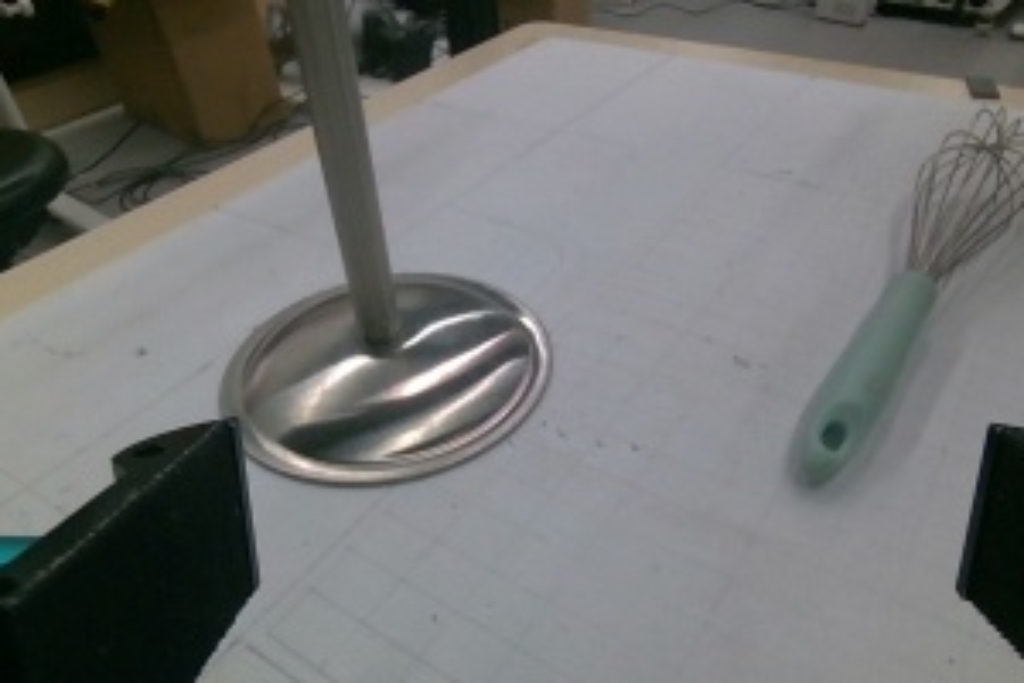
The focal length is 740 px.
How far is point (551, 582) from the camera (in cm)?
25.1
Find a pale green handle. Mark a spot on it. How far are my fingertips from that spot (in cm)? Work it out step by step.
Where the fingertips would meet: at (595, 458), depth ≈ 11.4 cm
Pale green handle: at (848, 404), depth ≈ 27.8 cm
Ahead = object depth - fingertip depth = 27.8 - 11.4 = 16.4 cm
Right of the fingertips ≈ 10.9 cm
Down from the fingertips ≈ -0.9 cm
Straight-line distance = √(ahead² + right² + down²) = √(16.4² + 10.9² + (-0.9)²) = 19.7 cm
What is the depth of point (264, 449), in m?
0.299
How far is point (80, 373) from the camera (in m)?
0.346
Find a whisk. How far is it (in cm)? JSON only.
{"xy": [981, 179], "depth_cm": 45.7}
